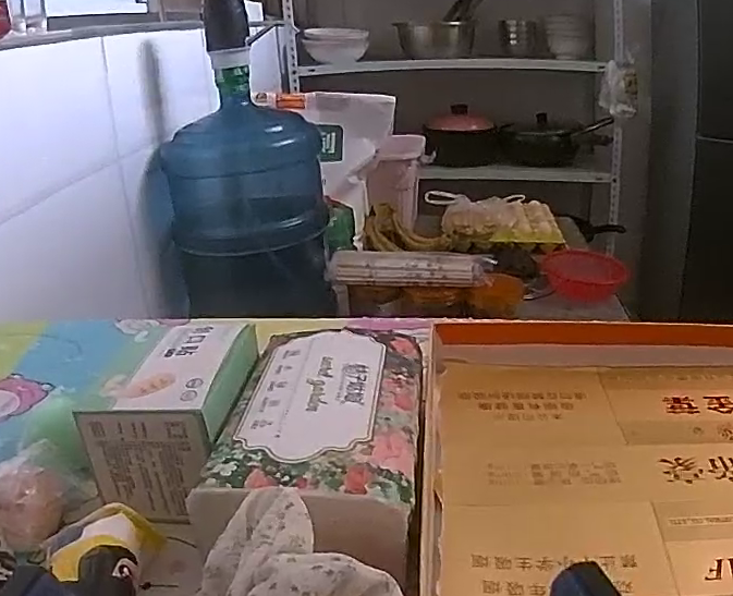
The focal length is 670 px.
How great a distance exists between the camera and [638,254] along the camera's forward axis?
7.493ft

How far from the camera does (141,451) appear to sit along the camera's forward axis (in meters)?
0.284

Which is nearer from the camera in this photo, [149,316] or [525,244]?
[149,316]

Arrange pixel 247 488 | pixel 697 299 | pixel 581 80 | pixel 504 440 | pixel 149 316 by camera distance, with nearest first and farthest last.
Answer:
1. pixel 247 488
2. pixel 504 440
3. pixel 149 316
4. pixel 697 299
5. pixel 581 80

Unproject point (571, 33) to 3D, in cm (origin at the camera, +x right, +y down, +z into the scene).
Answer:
(69.4, -90.4, 206.3)

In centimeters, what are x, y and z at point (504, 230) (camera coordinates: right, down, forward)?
(31.3, -15.6, 149.2)

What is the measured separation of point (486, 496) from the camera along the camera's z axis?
1.000 feet

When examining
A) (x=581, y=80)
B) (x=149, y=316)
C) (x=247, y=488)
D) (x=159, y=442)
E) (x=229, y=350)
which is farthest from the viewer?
(x=581, y=80)

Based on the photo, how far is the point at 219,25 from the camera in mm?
981

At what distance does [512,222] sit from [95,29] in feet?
3.315

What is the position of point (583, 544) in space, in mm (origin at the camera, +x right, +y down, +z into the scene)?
(97, 105, 269)

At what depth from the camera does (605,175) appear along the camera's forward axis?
196.7 centimetres

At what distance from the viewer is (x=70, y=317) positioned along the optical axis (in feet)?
2.559

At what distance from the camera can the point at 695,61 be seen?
5.457ft

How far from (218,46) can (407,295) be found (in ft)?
1.665

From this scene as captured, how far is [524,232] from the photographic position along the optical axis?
149.5 centimetres

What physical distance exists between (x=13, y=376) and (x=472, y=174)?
1.727 meters

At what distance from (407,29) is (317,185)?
1.155 metres

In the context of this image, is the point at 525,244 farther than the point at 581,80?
No

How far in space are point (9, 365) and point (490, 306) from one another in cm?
77.0

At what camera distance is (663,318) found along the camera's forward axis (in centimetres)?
204.5

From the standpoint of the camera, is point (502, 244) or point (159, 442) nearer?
point (159, 442)

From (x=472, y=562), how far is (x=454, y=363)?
16.9 centimetres
